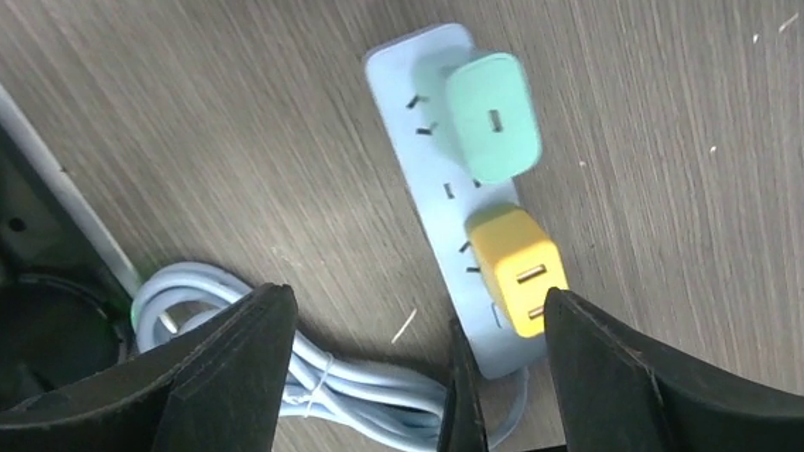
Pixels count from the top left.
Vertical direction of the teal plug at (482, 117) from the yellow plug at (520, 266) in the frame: up
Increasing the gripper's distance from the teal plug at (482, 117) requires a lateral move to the left.
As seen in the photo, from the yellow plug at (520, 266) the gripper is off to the left.
